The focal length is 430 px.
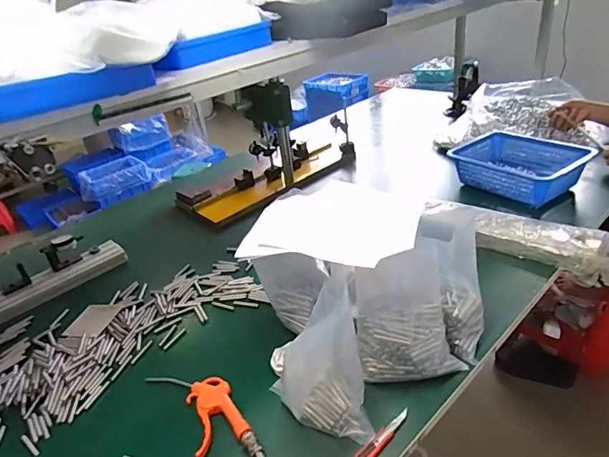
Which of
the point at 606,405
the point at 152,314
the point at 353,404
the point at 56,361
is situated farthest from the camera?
the point at 606,405

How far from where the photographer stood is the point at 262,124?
4.616 ft

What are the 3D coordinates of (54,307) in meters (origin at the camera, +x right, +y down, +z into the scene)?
(-0.601, 0.190, 1.025)

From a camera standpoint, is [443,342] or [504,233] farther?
[504,233]

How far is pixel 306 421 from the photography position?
2.108 feet

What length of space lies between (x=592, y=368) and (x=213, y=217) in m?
1.388

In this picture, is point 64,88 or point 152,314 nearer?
point 64,88

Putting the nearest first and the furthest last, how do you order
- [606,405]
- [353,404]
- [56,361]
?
[353,404]
[56,361]
[606,405]

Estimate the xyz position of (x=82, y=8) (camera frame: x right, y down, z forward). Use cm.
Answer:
(-30.5, -30.2, 58.5)

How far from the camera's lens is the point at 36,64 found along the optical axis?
2.385ft

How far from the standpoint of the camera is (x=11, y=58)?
683 millimetres

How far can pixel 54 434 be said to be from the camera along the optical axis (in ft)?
2.336

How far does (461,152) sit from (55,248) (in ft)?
3.894

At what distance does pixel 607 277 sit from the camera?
0.842m

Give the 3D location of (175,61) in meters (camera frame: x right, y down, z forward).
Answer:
(-0.217, -0.281, 0.719)

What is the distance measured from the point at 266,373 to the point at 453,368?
0.314m

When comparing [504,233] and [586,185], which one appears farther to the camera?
[586,185]

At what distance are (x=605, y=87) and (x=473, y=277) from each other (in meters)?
2.295

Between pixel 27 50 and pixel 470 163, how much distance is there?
3.631 ft

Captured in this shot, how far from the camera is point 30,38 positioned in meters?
0.698

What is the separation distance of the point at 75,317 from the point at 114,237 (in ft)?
1.045

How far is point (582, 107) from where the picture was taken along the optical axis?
1.393m

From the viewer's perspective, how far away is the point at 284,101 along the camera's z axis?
4.118ft
